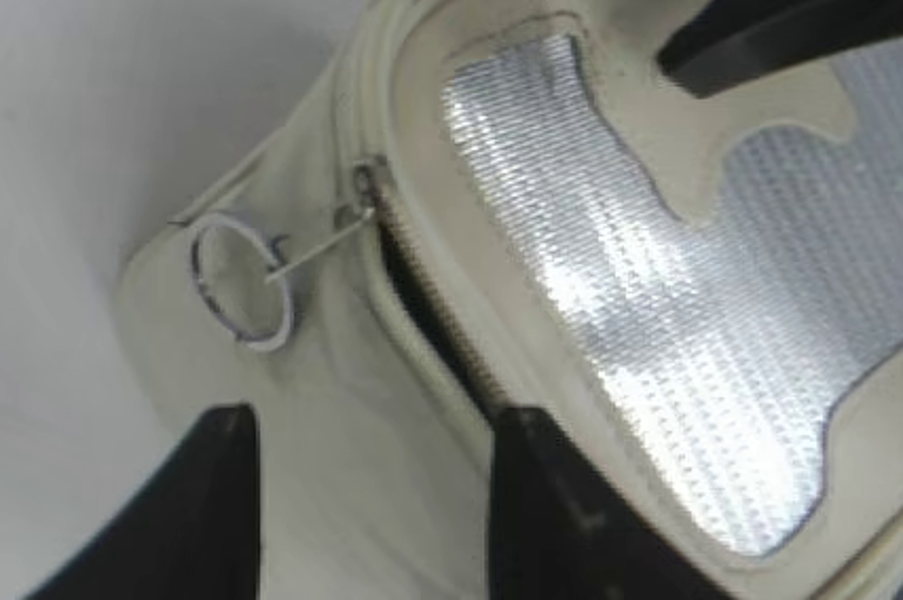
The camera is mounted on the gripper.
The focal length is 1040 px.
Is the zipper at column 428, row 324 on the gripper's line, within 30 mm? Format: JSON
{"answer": true}

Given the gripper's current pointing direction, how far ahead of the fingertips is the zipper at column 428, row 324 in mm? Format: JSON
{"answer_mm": 61}

